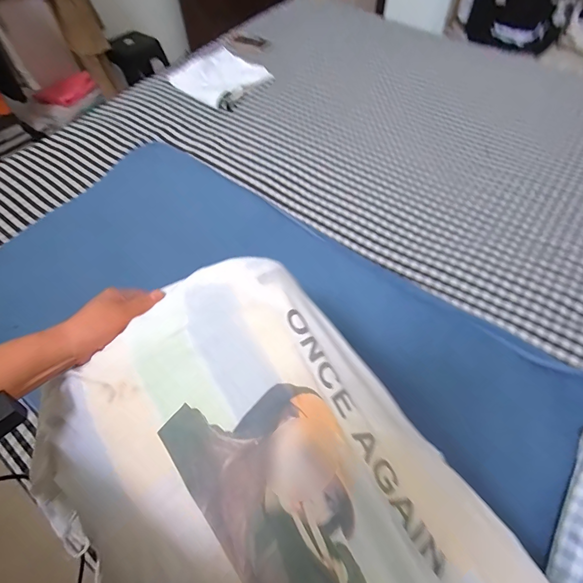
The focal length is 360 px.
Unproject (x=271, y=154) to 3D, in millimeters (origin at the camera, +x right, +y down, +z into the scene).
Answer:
(-58, -390, 1036)

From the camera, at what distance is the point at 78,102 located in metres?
2.018

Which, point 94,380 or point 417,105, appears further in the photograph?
point 417,105

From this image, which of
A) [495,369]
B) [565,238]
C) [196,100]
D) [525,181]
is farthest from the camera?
[196,100]

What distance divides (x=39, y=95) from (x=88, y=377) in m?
2.154

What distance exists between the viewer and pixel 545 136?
1091 mm

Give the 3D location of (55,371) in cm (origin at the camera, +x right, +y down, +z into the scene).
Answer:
(-25.3, 8.5, 39.0)

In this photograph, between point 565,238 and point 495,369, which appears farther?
point 565,238

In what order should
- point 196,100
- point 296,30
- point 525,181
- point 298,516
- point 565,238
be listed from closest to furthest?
point 298,516
point 565,238
point 525,181
point 196,100
point 296,30

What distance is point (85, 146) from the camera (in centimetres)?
108.0

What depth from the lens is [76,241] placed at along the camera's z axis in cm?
84.8

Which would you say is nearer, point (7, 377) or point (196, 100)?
point (7, 377)

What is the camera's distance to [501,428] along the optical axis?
0.655 metres

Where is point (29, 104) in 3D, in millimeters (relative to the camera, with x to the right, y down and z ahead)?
(-1355, -967, 1886)

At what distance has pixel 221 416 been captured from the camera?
0.358 m

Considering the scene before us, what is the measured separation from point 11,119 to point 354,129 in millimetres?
1646

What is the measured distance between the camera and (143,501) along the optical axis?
0.347 m

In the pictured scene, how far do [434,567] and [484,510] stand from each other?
0.108 m

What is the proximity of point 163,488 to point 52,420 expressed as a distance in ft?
0.541

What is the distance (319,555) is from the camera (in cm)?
32.1

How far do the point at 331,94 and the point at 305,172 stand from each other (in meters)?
0.405

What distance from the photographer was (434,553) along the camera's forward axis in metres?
0.334

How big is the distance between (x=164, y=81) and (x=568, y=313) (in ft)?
4.553
